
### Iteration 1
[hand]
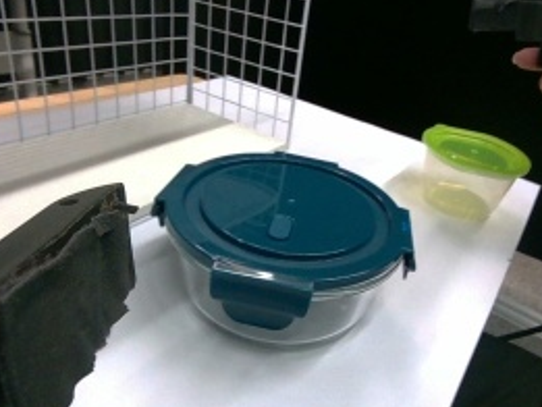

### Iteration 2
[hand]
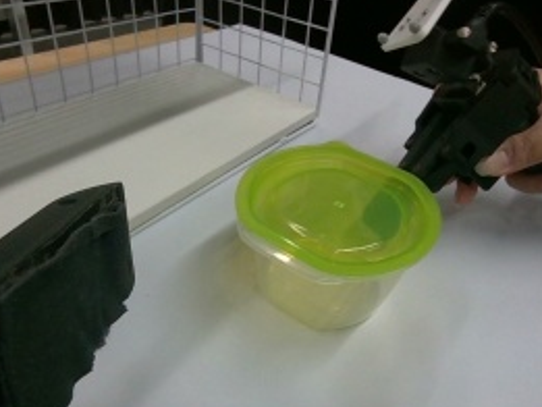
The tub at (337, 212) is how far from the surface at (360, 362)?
Approx. 8 centimetres
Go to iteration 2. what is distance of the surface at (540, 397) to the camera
Approx. 22 centimetres
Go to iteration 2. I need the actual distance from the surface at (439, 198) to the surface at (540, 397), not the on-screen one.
Approx. 17 centimetres
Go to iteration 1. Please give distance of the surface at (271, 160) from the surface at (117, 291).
Approx. 25 centimetres
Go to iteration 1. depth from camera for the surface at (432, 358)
Approx. 27 centimetres
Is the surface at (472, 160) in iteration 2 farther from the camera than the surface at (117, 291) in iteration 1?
Yes
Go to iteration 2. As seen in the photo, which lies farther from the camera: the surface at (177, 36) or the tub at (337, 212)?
The surface at (177, 36)
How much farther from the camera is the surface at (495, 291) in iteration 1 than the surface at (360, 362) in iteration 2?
11 centimetres
